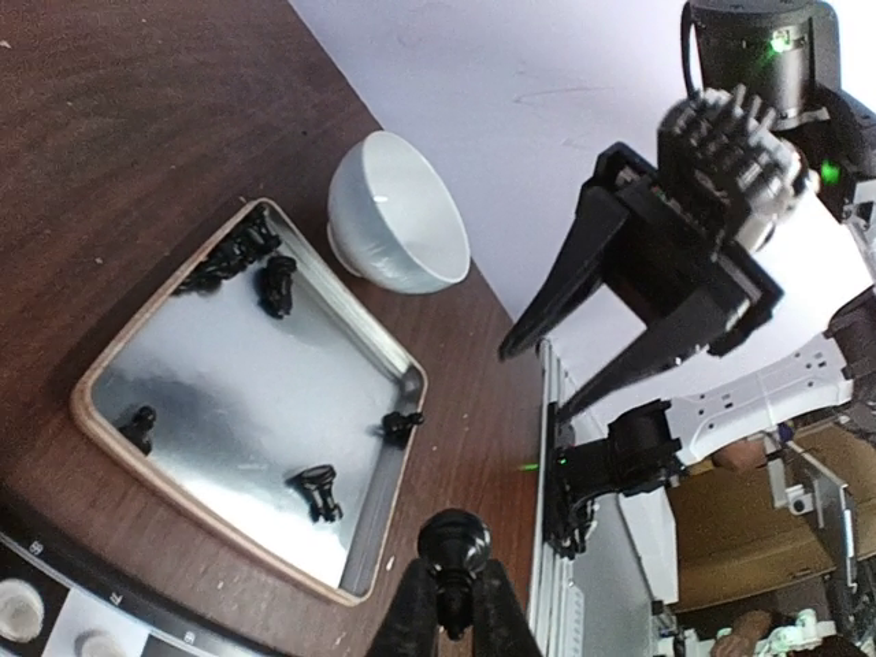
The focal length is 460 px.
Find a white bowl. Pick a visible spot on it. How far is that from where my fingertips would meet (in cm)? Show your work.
Where the fingertips would meet: at (455, 580), depth ≈ 9.3 cm
White bowl: at (375, 218), depth ≈ 25.6 cm
Ahead = object depth - fingertip depth = 25.6 - 9.3 = 16.3 cm
Right of the fingertips ≈ -4.4 cm
Down from the fingertips ≈ -12.4 cm
Total distance = √(ahead² + right² + down²) = √(16.3² + (-4.4)² + (-12.4)²) = 20.9 cm
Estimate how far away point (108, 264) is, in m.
0.164
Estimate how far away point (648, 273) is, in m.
0.200
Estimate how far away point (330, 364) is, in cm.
27.1
